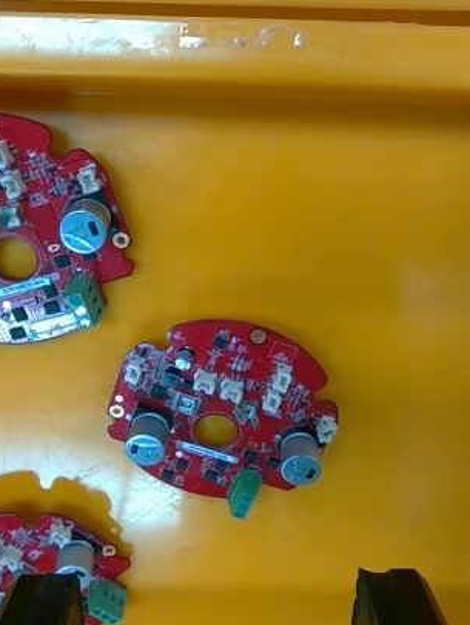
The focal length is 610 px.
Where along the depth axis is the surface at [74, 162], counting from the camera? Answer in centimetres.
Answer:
21.2 centimetres.
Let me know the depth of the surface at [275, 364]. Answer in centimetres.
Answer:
Looks like 23.8 centimetres.
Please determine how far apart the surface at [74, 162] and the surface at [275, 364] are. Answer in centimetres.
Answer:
roughly 10.6 centimetres
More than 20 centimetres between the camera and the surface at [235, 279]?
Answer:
Yes.
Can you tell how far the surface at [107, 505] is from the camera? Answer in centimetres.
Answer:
It's about 27.8 centimetres away.
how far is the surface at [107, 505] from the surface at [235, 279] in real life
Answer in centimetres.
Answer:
Straight line: 12.4 centimetres.
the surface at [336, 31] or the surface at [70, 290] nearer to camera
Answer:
That's the surface at [336, 31].
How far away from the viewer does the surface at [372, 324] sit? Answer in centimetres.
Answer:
That's 24.9 centimetres.
